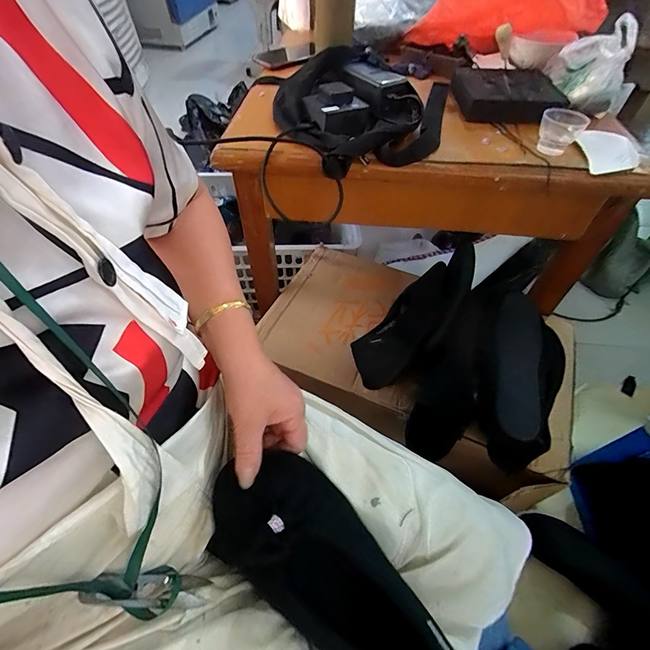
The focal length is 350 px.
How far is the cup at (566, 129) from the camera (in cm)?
48.0
